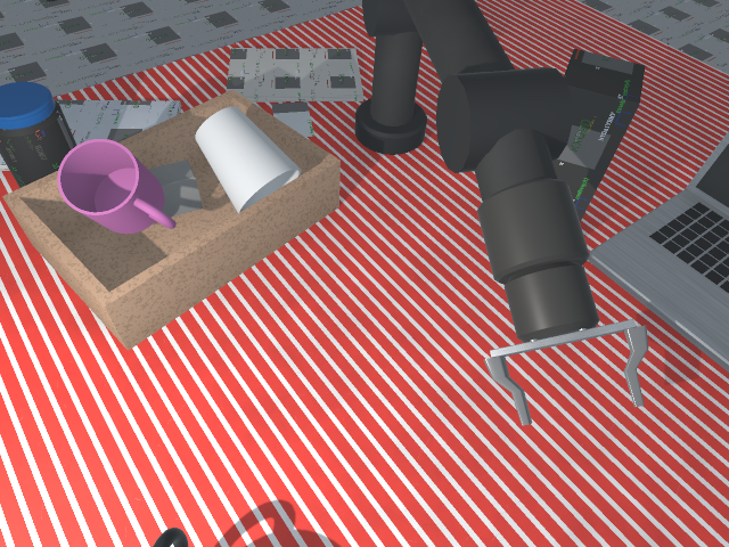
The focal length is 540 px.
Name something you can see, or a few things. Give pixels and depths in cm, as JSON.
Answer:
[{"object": "card", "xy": [294, 116], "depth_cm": 80.9}, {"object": "jar", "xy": [32, 131], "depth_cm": 57.2}, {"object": "mug", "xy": [108, 185], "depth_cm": 60.6}, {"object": "book", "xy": [295, 74], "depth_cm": 86.6}]

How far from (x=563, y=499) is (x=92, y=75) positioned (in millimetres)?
2247

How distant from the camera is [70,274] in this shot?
1.736ft

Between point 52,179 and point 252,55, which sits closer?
point 52,179

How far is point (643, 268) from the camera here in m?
0.636

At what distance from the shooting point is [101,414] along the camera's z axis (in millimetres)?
500

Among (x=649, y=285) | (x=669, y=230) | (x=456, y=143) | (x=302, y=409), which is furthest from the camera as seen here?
(x=669, y=230)

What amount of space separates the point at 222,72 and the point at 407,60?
35.1 centimetres

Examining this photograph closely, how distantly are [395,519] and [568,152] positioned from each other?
39.8cm

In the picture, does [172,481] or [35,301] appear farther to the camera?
[35,301]

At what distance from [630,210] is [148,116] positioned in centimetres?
67.7

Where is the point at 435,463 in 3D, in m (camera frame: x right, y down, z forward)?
(0.064, 0.170, 0.488)

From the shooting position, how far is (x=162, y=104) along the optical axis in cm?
79.7

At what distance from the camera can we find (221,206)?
2.220 ft

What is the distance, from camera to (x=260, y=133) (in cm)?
57.6

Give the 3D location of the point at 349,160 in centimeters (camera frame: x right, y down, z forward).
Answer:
(-2.1, -15.7, 75.2)

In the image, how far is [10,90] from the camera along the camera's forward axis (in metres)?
0.585

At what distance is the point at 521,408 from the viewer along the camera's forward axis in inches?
15.72
